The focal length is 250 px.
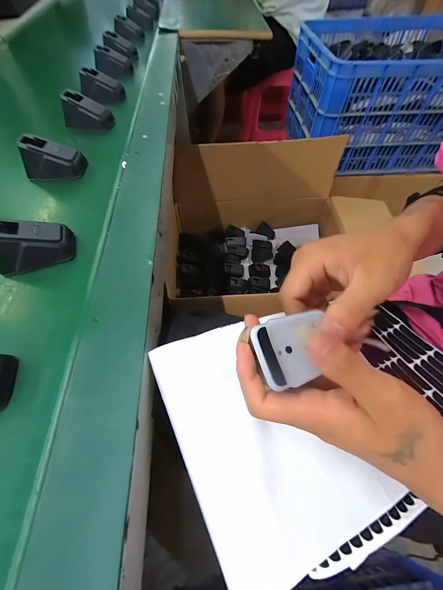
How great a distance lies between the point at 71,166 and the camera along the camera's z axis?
12.47 inches

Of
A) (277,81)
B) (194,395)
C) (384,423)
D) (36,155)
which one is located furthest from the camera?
(277,81)

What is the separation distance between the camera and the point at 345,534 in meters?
0.173

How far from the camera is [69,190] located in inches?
13.83

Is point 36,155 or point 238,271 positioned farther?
point 238,271

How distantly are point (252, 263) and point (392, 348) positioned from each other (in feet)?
1.805

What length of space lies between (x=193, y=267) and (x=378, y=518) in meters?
0.672

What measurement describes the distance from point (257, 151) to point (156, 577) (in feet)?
3.490

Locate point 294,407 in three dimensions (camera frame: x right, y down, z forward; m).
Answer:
(0.045, 0.070, 0.156)

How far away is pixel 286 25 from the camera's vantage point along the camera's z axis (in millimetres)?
1097

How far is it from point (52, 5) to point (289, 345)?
1.657m

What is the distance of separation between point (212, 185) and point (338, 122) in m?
0.393

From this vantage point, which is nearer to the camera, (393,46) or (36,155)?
(36,155)

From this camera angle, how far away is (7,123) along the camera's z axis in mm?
794

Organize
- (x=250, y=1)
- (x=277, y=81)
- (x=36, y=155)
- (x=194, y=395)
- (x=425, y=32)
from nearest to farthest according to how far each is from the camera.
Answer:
1. (x=194, y=395)
2. (x=36, y=155)
3. (x=425, y=32)
4. (x=250, y=1)
5. (x=277, y=81)

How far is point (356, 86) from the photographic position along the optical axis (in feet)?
2.106

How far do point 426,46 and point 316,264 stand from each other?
1104 millimetres

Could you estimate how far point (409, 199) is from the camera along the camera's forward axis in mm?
279

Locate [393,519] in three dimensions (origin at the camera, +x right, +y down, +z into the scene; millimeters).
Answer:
(124, 162, 182)

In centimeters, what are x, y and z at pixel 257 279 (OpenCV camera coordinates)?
(10.8, -4.7, 74.8)

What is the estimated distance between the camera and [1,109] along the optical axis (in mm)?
765

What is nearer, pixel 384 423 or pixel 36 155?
pixel 384 423

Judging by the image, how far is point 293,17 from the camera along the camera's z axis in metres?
1.057
